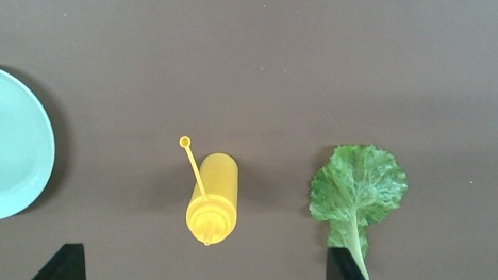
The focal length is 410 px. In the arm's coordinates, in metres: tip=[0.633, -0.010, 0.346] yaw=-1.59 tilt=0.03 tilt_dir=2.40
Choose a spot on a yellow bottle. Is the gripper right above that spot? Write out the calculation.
Yellow bottle: at (211, 211)
Where the gripper would land: (231, 114)
Error right in the picture ≈ -0.016 m
Error up in the picture ≈ -0.064 m
Picture right, in the arm's axes = (cos(yaw), sin(yaw)) = (cos(-1.59), sin(-1.59)) = (-0.019, -1.000)
Picture up, in the arm's axes = (-sin(yaw), cos(yaw)) = (1.000, -0.019)
Move = error right × picture right + error up × picture up = -0.016 × (-0.019, -1.000) + (-0.064) × (1.000, -0.019) = (-0.064, 0.017) m
Target = tip + move = (0.633, -0.010) + (-0.064, 0.017) = (0.569, 0.007) m
Distance to move = √((-0.064)² + 0.017²) = 0.066 m
Lined up (within 0.02 m)? 0.066 ≥ 0.02, so no
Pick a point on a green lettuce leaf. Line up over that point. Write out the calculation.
Green lettuce leaf: at (360, 184)
Where the gripper would land: (231, 114)
Error right in the picture ≈ 0.157 m
Error up in the picture ≈ -0.086 m
Picture right, in the arm's axes = (cos(yaw), sin(yaw)) = (cos(-1.59), sin(-1.59)) = (-0.019, -1.000)
Picture up, in the arm's axes = (-sin(yaw), cos(yaw)) = (1.000, -0.019)
Move = error right × picture right + error up × picture up = 0.157 × (-0.019, -1.000) + (-0.086) × (1.000, -0.019) = (-0.089, -0.155) m
Target = tip + move = (0.633, -0.010) + (-0.089, -0.155) = (0.544, -0.165) m
Distance to move = √((-0.089)² + (-0.155)²) = 0.179 m
Lined up before moving (within 0.02 m)? 0.179 ≥ 0.02, so no
